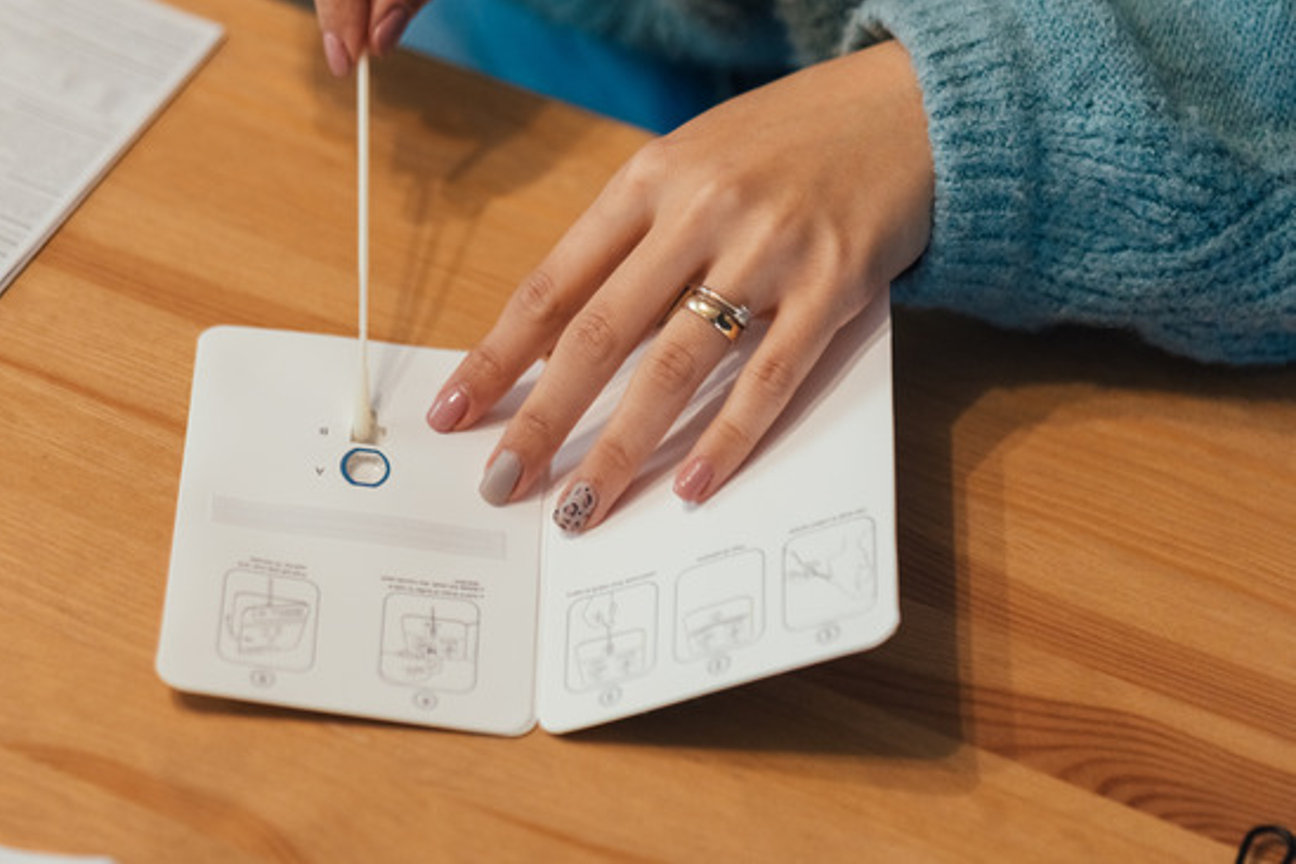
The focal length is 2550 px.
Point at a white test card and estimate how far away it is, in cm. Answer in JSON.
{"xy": [343, 541], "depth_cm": 67.9}
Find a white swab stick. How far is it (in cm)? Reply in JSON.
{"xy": [364, 397], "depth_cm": 70.4}
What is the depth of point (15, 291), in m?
0.735
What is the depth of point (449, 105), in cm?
80.5
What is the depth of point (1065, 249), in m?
0.723
